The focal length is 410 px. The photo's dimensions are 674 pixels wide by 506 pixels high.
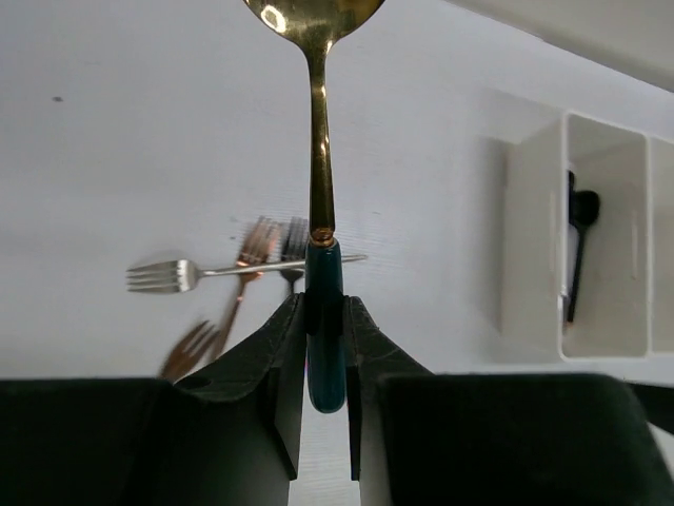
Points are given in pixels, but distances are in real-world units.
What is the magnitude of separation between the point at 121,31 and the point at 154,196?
146 mm

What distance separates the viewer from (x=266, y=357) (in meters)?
0.088

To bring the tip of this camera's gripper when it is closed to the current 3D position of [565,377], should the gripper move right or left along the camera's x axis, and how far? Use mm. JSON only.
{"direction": "right", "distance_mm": 24}

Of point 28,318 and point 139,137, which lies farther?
point 139,137

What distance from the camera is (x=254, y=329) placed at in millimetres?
382

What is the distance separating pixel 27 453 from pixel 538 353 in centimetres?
57.4

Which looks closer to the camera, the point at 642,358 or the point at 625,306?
the point at 642,358

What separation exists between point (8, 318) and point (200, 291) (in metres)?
0.140

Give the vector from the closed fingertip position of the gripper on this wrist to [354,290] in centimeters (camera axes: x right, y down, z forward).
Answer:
(2.1, 1.6, 27.6)

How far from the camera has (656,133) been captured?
0.654 metres

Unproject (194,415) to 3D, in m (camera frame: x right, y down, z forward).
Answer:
(-0.015, 0.017, 0.043)

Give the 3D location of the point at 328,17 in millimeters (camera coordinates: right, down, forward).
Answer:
(-3, -70, 119)

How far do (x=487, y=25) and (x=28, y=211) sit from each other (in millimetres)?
544

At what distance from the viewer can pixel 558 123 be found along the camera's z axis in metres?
0.438

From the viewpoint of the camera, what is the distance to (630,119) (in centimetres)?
62.9

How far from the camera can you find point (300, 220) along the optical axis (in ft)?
1.332

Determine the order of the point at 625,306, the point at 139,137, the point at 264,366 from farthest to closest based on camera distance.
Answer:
the point at 625,306
the point at 139,137
the point at 264,366

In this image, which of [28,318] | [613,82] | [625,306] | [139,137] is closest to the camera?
[28,318]

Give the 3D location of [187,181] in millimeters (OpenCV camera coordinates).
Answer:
(-136, -69, 367)

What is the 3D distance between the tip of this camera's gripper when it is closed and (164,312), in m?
0.251

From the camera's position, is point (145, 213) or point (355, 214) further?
point (355, 214)

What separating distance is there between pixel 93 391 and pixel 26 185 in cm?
37.1

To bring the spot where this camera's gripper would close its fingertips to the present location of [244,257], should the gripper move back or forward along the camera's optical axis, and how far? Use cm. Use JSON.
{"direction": "forward", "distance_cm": 23.2}

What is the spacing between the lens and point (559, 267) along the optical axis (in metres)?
0.420

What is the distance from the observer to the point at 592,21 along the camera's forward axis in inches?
21.00

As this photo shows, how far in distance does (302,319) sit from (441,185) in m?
0.392

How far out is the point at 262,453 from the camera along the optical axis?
63 millimetres
